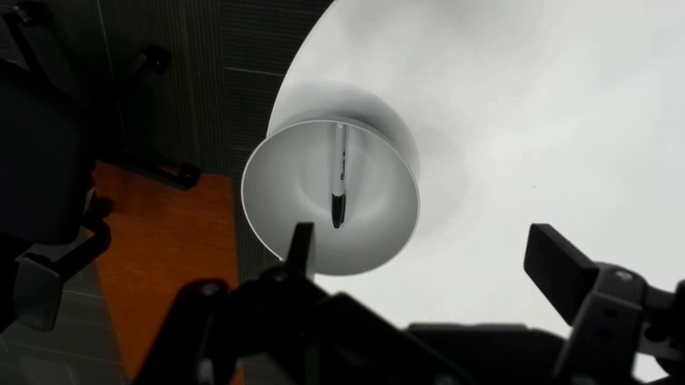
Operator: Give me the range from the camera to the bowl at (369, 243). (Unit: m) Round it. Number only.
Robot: 0.43
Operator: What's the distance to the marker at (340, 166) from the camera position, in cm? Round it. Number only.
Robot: 39
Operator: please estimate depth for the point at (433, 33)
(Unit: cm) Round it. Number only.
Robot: 35
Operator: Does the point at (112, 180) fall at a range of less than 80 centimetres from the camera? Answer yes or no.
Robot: No.
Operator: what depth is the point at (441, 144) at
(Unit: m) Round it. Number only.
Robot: 0.40
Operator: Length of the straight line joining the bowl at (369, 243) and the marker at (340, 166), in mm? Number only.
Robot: 94
